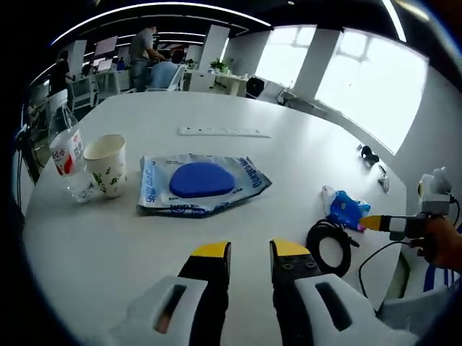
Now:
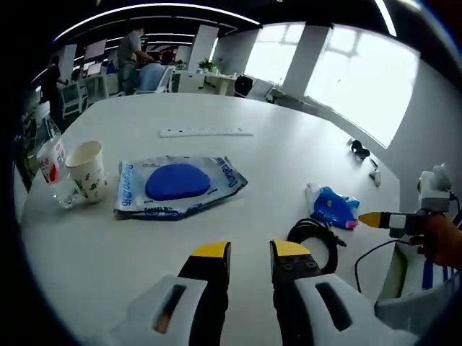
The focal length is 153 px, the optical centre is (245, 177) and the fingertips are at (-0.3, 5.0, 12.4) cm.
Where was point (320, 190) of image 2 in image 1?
[336, 193]
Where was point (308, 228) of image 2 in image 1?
[325, 229]
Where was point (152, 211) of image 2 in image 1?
[178, 208]
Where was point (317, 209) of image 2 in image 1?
[333, 211]
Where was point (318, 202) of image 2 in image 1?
[334, 205]
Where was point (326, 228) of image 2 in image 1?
[341, 229]
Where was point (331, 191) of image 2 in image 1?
[346, 194]
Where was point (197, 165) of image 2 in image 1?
[220, 164]
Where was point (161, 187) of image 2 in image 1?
[186, 185]
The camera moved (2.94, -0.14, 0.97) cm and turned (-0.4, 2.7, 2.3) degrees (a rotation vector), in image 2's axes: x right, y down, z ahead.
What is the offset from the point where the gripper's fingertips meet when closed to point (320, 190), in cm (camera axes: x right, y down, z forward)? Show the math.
In image 1: (336, 193)
Lens distortion: too large to triangulate
Depth by eye ≈ 28.3 cm
Right of the camera ≈ 15.2 cm
Down from the camera ≈ 2.5 cm
Offset = (right, down, depth) - fingertips = (15.2, 2.5, 28.3) - (-0.3, 5.0, 12.4) = (15.5, -2.5, 15.9) cm
Between the fingers? no
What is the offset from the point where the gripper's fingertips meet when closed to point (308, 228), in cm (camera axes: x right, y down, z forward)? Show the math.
In image 1: (325, 229)
Lens distortion: too large to triangulate
Depth by eye ≈ 24.0 cm
Right of the camera ≈ 11.0 cm
Down from the camera ≈ 8.9 cm
Offset = (right, down, depth) - fingertips = (11.0, 8.9, 24.0) - (-0.3, 5.0, 12.4) = (11.3, 3.9, 11.6) cm
Between the fingers? no
